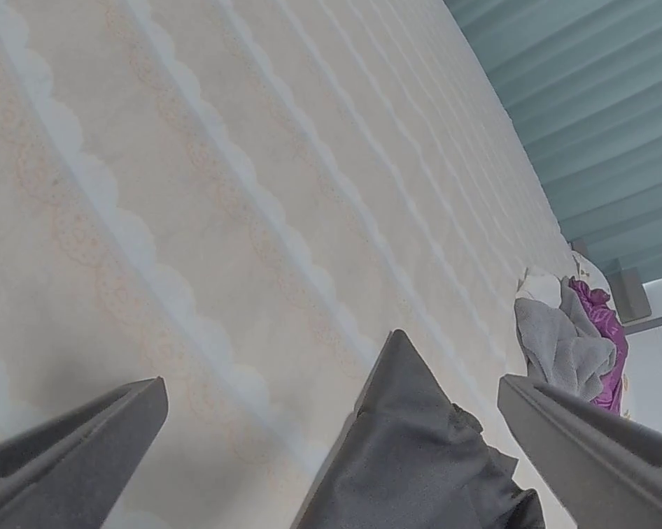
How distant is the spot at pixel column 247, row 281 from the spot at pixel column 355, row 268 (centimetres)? ~8.7 centimetres
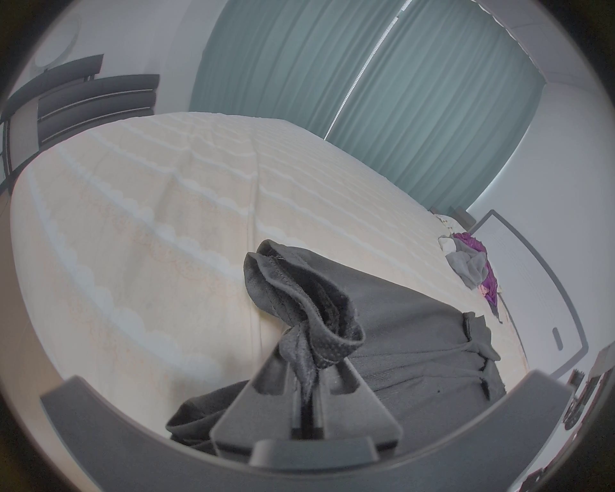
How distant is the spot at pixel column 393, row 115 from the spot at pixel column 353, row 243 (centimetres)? ~154.6 centimetres
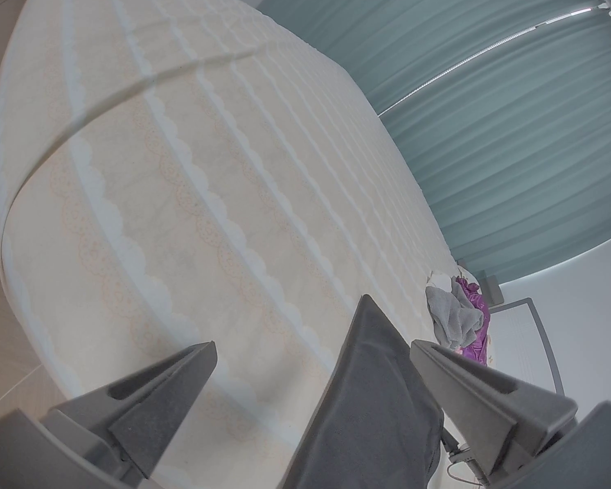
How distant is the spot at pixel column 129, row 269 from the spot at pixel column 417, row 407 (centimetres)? ~38.2 centimetres
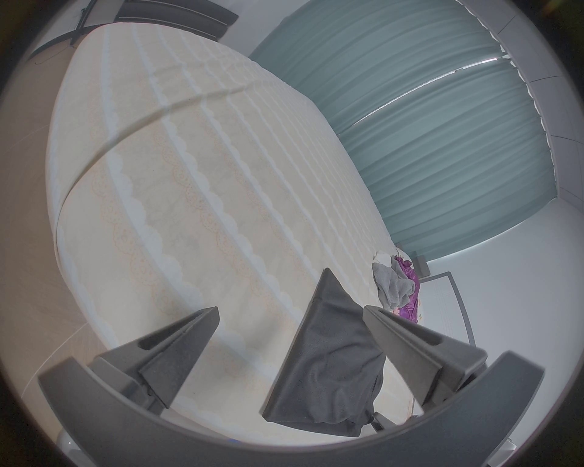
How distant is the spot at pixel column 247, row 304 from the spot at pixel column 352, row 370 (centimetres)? ~22.8 centimetres
